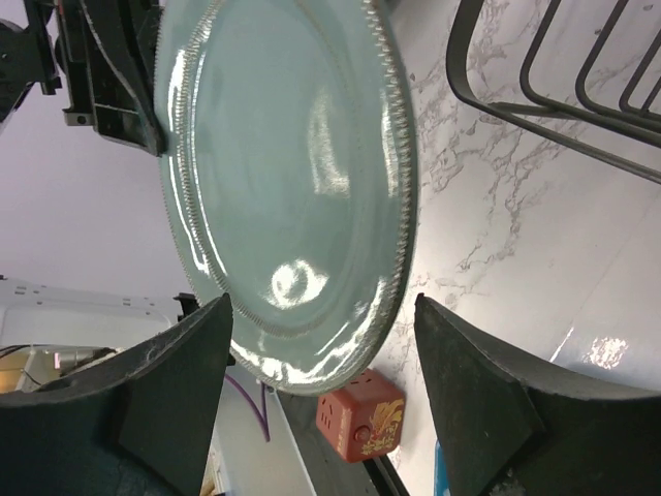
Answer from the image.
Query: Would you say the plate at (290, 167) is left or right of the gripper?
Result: left
